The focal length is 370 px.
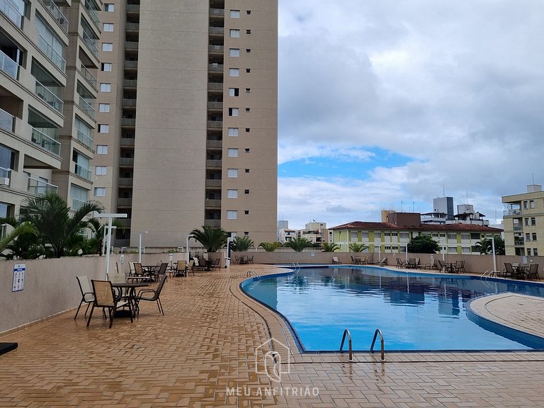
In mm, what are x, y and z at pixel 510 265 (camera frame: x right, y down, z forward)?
(12659, 3292, 19797)

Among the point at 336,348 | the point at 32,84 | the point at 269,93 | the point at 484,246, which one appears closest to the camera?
the point at 336,348

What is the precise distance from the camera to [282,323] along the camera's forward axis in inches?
304

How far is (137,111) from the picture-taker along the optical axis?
40.9 metres

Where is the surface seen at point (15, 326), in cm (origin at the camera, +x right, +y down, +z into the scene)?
(-471, 226, 686)

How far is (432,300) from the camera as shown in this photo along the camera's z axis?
13.9 meters

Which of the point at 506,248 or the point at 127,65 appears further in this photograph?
the point at 506,248

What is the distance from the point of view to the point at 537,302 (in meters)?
11.8

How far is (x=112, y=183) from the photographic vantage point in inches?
1563

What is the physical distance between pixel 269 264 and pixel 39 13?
23.4 meters

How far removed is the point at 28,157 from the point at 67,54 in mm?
10178

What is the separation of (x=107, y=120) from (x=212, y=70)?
42.4 feet

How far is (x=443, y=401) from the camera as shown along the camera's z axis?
3.89 m

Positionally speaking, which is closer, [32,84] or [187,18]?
[32,84]

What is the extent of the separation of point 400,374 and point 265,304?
5.74m

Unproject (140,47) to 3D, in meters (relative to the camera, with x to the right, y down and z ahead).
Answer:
(-14.62, -17.38, 41.47)

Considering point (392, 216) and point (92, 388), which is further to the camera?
point (392, 216)

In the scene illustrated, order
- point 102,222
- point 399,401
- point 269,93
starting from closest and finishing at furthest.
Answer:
point 399,401, point 102,222, point 269,93

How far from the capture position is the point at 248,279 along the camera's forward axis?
17938mm

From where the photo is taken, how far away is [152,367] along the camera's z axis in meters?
4.86

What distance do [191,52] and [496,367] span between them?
4353 centimetres

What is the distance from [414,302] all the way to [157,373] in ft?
36.3

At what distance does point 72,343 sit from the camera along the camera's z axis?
612 centimetres
